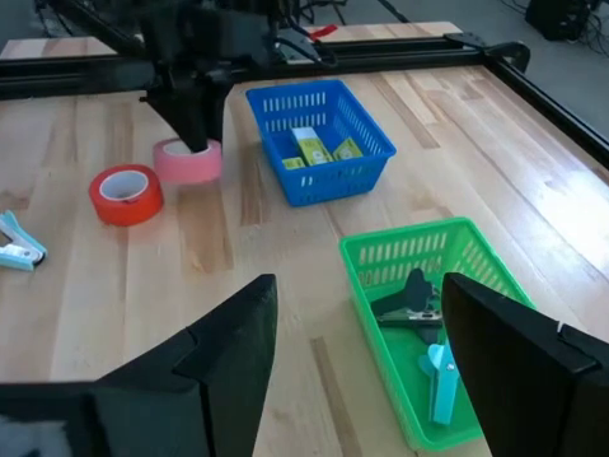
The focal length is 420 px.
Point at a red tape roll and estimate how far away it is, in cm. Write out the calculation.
Position in the image: (125, 189)
Opposite edges: (93, 203), (159, 187)
Apparent span = √((159 - 93)² + (203 - 187)²) = 68 px
Real span ≈ 5.7 cm
Depth = focal length · real span / apparent span = 420 · 5.7 / 68 = 35.2 cm
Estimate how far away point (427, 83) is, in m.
0.620
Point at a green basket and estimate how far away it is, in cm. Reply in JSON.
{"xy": [441, 247], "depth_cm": 34.2}
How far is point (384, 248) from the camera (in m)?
0.323
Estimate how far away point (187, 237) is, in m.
0.373
